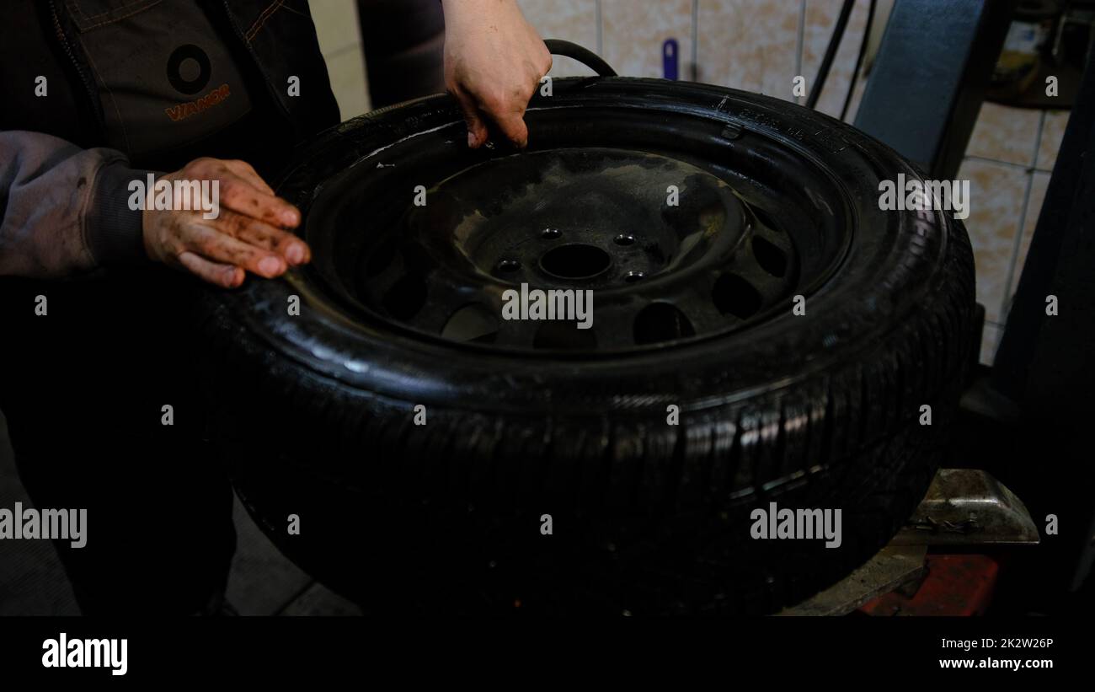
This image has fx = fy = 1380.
Of the black rubber tire and the spot at pixel (136, 320), nearest the camera position is the black rubber tire.
Between the spot at pixel (884, 254) and the spot at pixel (348, 174), the one closer to the camera is the spot at pixel (884, 254).
The spot at pixel (138, 447) has a depth from the camera of 5.1 feet.
